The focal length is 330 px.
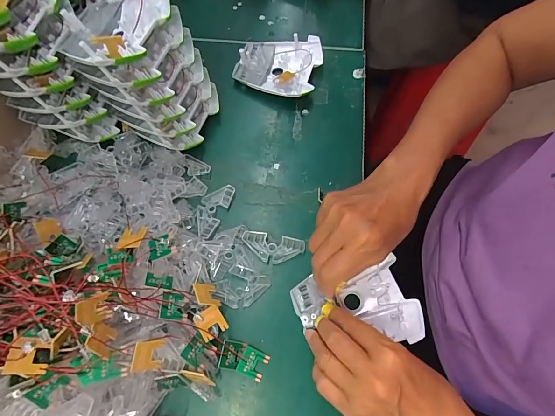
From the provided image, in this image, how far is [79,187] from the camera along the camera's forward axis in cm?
37.0

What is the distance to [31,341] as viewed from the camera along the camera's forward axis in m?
0.24

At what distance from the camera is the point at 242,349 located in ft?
1.03

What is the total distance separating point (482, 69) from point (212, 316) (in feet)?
1.18

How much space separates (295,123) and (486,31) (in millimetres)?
228

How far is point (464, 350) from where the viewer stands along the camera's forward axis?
1.242ft

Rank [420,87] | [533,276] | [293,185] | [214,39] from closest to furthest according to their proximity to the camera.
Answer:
[533,276] < [293,185] < [214,39] < [420,87]

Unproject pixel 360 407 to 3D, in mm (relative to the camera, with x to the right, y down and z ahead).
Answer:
(60, 144, 236)

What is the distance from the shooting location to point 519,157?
372 millimetres

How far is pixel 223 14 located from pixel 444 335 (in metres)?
0.55

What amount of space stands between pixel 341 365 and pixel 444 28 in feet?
2.36

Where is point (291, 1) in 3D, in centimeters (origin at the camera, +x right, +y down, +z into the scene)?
(2.3, -33.0, 52.1)

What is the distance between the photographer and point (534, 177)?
11.37 inches

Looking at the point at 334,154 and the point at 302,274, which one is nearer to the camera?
the point at 302,274

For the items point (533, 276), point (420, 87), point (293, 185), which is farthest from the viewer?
point (420, 87)

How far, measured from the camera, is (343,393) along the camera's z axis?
0.809 ft

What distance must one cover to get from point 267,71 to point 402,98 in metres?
0.47

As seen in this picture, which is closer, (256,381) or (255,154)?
(256,381)

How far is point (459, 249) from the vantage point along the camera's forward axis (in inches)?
15.22

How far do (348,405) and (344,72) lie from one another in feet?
1.32

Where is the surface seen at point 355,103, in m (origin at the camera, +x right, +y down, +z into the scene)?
(0.102, -0.138, 0.430)

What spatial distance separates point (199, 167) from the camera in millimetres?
389

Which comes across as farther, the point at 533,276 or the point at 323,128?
the point at 323,128
